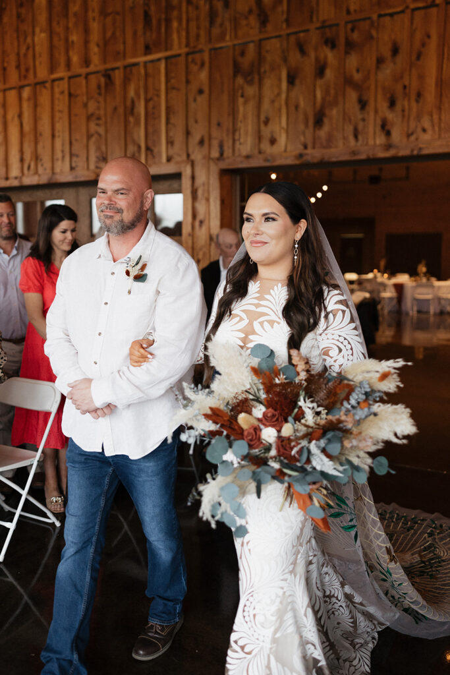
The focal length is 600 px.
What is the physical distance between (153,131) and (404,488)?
17.4 ft

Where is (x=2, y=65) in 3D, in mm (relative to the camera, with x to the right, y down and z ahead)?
(-3240, -3966, 8734)

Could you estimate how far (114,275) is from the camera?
7.73 ft

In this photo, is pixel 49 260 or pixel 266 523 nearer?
pixel 266 523

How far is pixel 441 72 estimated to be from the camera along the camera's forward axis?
5770mm

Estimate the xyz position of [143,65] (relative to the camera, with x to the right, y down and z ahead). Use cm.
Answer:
(-101, -338, 745)

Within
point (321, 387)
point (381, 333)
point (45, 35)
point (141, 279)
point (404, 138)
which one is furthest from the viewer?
point (381, 333)

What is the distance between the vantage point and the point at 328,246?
2406 mm

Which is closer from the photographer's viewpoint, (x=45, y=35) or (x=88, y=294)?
(x=88, y=294)

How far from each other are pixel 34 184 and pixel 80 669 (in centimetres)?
742

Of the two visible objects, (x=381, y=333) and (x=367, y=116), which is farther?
(x=381, y=333)

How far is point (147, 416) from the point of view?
7.70ft

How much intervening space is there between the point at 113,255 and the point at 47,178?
6.50m

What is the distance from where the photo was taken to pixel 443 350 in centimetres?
1015

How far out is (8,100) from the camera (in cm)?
869

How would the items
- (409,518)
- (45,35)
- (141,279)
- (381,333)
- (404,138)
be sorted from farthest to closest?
(381,333), (45,35), (404,138), (409,518), (141,279)

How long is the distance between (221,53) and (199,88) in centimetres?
45

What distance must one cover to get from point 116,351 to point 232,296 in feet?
1.65

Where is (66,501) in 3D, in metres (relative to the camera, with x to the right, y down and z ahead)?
(-1.08, 1.12, 4.09)

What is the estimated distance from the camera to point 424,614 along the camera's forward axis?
104 inches

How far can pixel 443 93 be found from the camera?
5766mm

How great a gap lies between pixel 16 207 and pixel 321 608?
8151 millimetres

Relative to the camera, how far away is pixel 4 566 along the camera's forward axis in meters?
3.31
